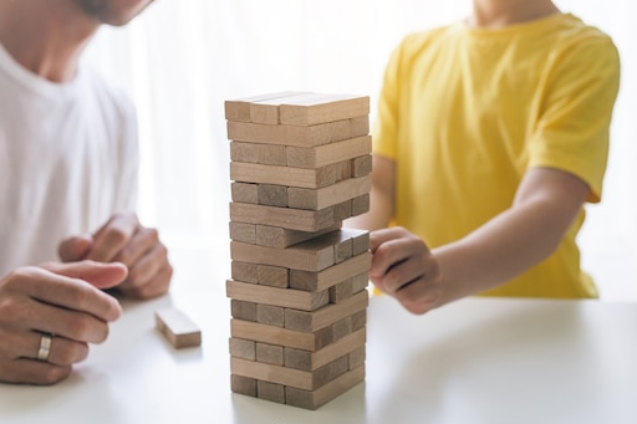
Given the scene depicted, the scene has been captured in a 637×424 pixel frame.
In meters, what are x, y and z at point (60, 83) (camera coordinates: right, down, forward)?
(-0.43, -0.21, 1.60)

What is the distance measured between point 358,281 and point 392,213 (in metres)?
0.61

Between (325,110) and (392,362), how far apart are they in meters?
0.32

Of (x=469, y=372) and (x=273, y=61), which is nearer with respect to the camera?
(x=469, y=372)

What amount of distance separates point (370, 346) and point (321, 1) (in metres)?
1.32

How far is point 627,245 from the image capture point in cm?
232

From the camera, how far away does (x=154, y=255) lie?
1312 mm

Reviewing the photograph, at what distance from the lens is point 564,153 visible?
1340 mm

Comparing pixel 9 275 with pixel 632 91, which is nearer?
pixel 9 275

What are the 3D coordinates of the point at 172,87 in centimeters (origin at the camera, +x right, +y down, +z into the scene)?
(-36, -31, 242)

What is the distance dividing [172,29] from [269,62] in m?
0.26

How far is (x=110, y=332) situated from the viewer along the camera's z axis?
3.90ft

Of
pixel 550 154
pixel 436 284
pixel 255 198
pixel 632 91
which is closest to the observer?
pixel 255 198

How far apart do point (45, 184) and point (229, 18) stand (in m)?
0.89

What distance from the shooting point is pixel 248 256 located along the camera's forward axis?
0.94 m

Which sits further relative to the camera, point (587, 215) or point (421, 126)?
point (587, 215)

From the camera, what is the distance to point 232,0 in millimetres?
2315

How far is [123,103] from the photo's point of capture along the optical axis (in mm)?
1783

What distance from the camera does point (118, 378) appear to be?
1.04 metres

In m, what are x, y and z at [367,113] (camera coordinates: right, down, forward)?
(0.05, -0.10, 0.96)

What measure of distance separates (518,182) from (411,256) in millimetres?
445

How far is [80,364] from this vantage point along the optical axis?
108 centimetres

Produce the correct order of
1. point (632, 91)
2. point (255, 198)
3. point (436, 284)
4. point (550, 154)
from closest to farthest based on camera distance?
point (255, 198) → point (436, 284) → point (550, 154) → point (632, 91)
